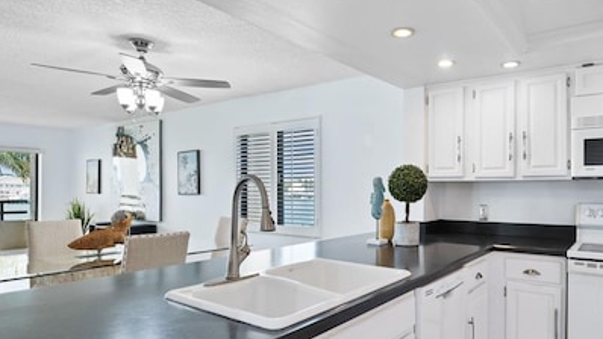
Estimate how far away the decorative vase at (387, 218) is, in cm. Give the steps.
Edge pixels: (389, 200), (385, 242)
Real size: about 28.8 cm
Size in pixels = sqrt((389 - 385)^2 + (242 - 200)^2) = 42 px
Focal length: about 400 px
Distance = focal length * real size / size in pixels = 400 * 28.8 / 42 = 274.3 cm
